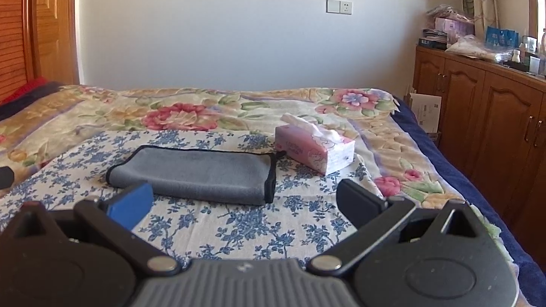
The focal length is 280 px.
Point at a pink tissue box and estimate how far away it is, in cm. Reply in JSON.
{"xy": [322, 155], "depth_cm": 49.9}
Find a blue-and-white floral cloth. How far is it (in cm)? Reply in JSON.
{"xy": [304, 221], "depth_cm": 38.0}
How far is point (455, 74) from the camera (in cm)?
117.2
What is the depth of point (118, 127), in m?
0.76
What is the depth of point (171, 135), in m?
0.69
